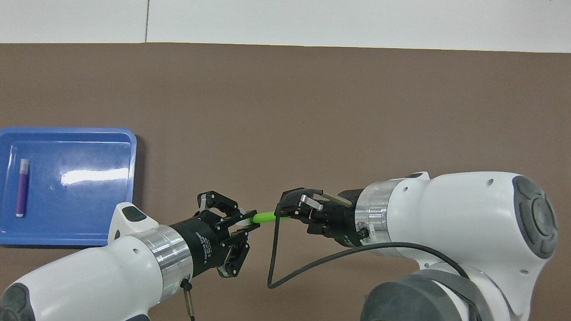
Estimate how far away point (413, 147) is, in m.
0.899
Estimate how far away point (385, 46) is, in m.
0.935
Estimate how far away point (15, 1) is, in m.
0.952
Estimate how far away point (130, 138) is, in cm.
87.4
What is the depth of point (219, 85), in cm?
92.2
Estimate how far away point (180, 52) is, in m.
0.925
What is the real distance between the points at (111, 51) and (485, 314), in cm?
98.5
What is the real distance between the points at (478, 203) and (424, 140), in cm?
61.6
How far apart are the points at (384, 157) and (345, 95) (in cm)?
18.0
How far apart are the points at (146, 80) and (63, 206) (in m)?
0.354
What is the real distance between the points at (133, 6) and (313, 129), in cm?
55.1
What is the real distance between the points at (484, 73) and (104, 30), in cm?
95.5
